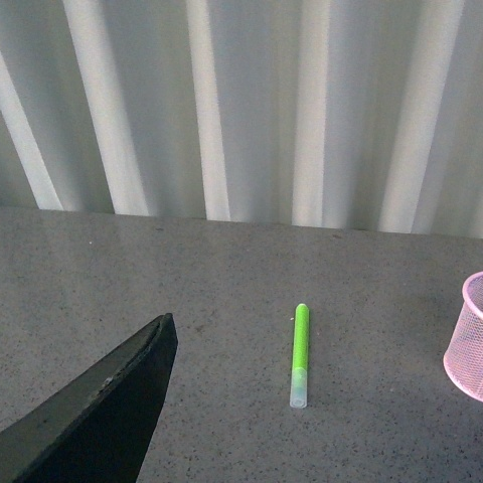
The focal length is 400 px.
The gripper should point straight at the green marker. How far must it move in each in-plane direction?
left by 0.2 inches, down by 9.2 inches
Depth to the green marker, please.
17.5 inches
